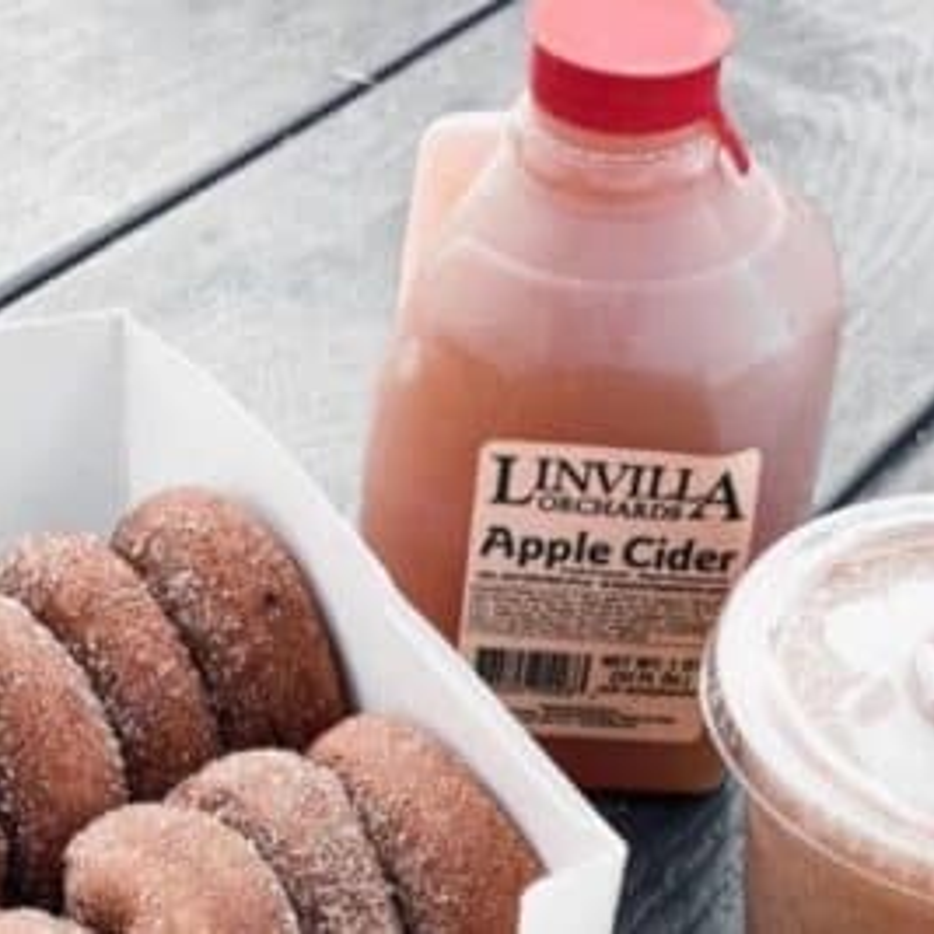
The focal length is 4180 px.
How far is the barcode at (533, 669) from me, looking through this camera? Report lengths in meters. 0.989
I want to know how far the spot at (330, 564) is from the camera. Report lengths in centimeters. 96.6
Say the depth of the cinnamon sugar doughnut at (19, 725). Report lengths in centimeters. 92.7
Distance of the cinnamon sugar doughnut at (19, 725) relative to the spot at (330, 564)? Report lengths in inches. 3.4
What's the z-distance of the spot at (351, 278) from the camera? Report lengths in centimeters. 116.8
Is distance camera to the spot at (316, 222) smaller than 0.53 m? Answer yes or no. No.
